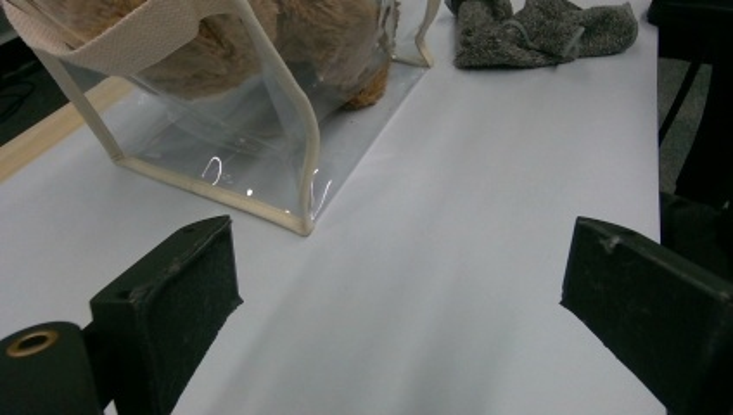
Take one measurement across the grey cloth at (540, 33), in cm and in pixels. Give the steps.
True span ≈ 18.4 cm
Endpoints: (458, 33), (637, 33)
Span in pixels = 637 - 458 = 179 px
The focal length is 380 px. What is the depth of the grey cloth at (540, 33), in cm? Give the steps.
Depth = focal length · true span / span in pixels = 380 · 18.4 / 179 = 39.1 cm
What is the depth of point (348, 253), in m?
0.263
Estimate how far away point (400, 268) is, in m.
0.253
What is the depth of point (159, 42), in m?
0.179
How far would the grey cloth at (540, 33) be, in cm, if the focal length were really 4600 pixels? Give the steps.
Depth = focal length · true span / span in pixels = 4600 · 18.4 / 179 = 472.8 cm
